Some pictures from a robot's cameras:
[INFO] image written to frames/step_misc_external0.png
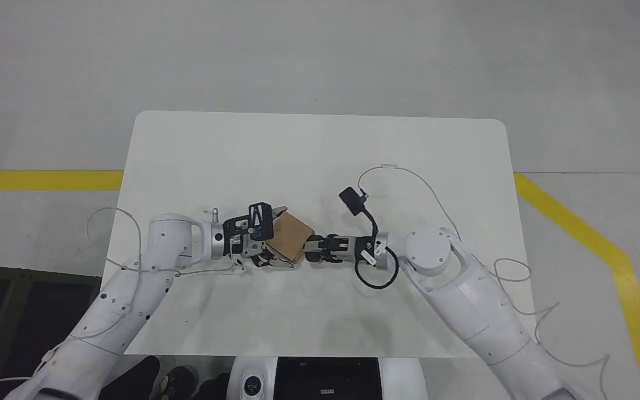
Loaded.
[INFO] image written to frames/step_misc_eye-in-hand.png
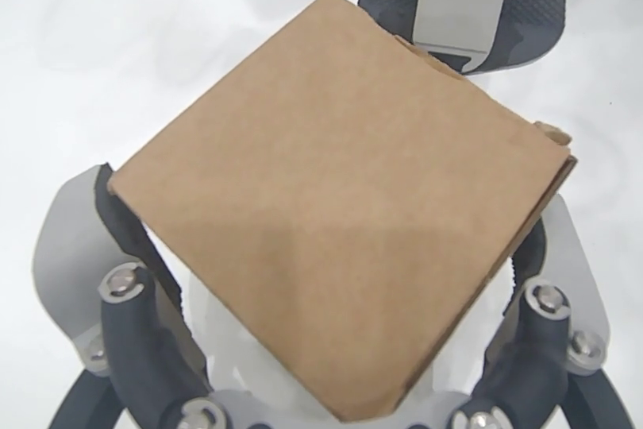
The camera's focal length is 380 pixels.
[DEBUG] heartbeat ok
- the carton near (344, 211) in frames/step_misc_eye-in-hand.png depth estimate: 8.5cm
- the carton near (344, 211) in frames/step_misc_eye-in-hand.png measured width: 8.3cm
